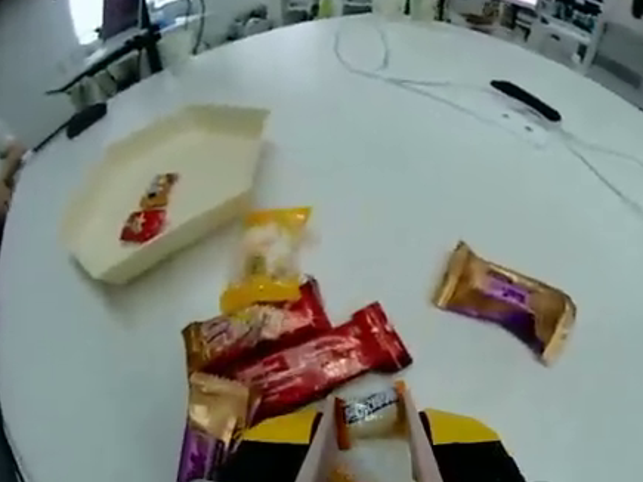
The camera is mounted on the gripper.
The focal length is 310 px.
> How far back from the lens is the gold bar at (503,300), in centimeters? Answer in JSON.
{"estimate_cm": 14}
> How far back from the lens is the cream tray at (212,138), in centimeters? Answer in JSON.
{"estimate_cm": 29}
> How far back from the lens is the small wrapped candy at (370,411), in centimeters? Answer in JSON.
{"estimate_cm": 12}
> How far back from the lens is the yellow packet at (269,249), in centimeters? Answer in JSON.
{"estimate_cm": 17}
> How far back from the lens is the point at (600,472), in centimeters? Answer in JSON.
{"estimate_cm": 8}
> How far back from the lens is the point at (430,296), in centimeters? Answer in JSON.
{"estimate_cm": 17}
